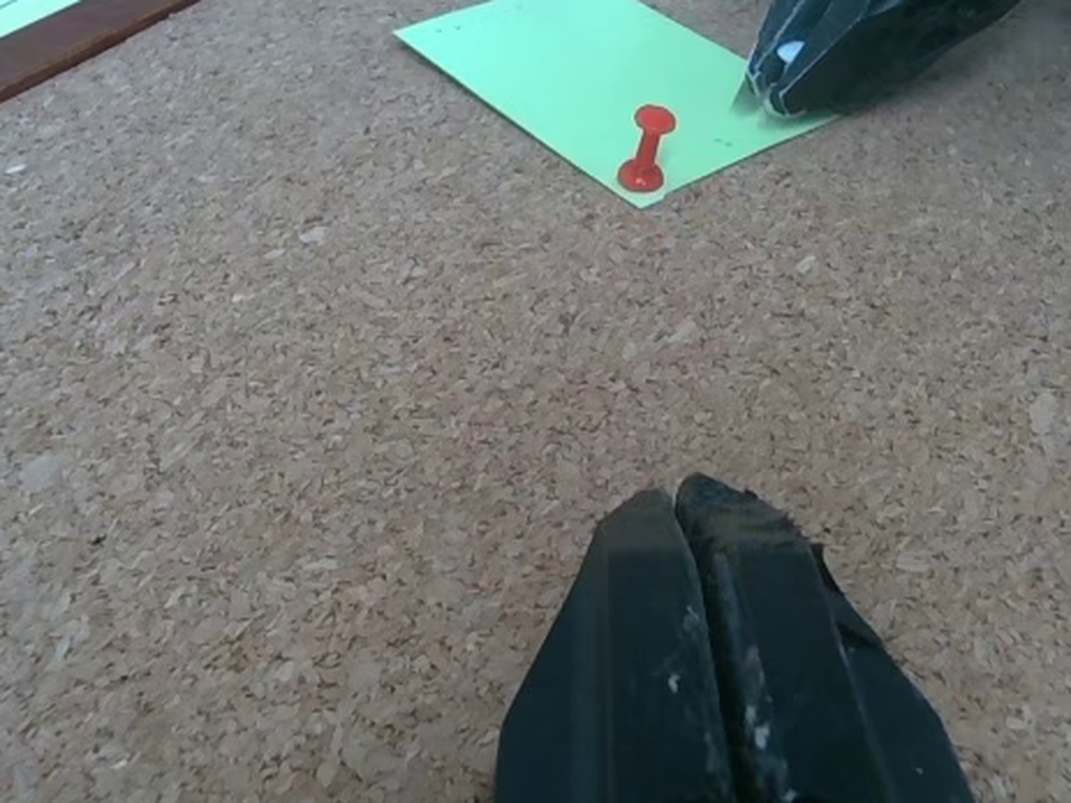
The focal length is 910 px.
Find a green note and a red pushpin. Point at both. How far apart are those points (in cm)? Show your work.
Green note: pixel (570, 54), depth ≈ 18.1 cm
Red pushpin: pixel (641, 174), depth ≈ 15.3 cm
Gap in the image plane ≈ 3.5 cm
Depth gap = 18.1 - 15.3 = 2.8 cm
Straight-line distance = √(gap in the image plane² + depth gap²) = √(3.5² + 2.8²) = 4.5 cm
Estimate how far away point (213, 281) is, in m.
0.135
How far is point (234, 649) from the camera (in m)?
0.096
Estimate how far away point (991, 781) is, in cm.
8.8
